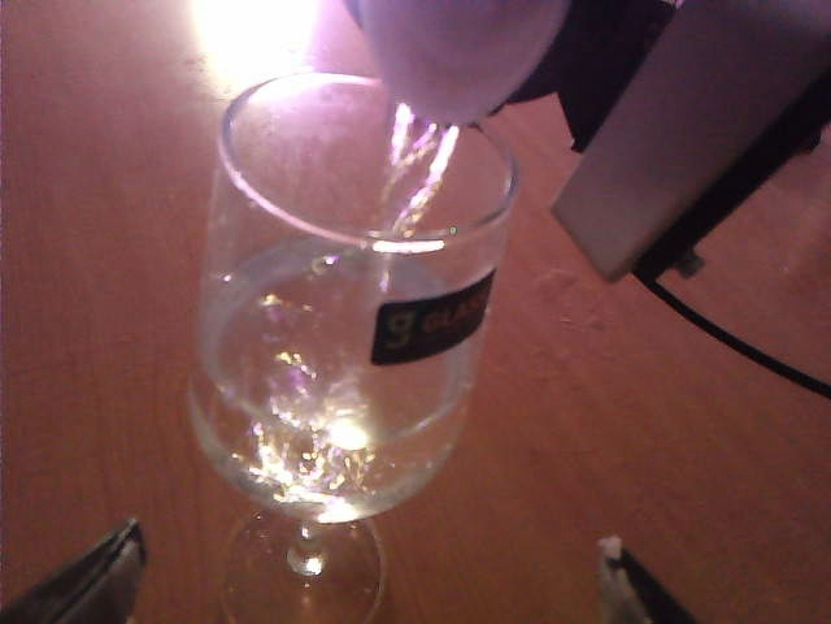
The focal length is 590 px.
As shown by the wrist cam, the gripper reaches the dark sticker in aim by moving up.
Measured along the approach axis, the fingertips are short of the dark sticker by 3 cm.
